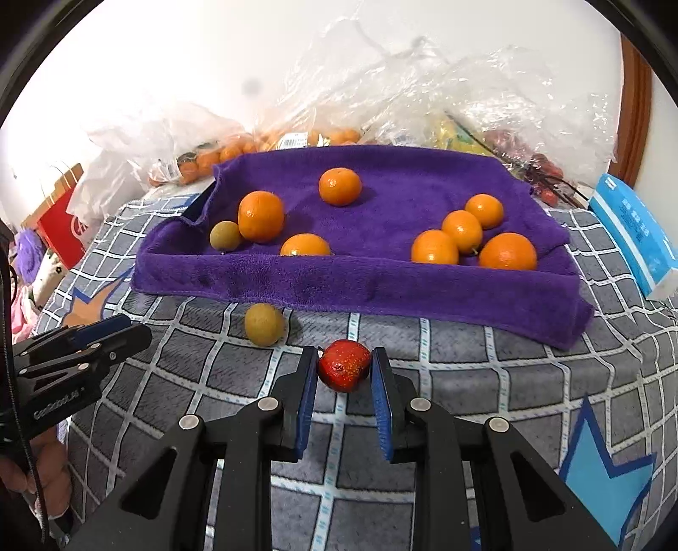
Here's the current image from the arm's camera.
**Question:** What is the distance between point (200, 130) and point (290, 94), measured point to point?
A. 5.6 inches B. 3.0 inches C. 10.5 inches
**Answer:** A

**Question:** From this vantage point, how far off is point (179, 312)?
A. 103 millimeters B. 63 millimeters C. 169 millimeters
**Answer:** C

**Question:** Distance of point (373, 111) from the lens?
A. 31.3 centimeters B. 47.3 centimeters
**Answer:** A

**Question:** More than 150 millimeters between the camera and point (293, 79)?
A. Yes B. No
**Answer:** A

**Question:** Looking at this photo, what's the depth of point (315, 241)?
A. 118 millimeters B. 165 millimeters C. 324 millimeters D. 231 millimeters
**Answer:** B

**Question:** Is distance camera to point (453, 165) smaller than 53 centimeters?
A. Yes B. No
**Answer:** A

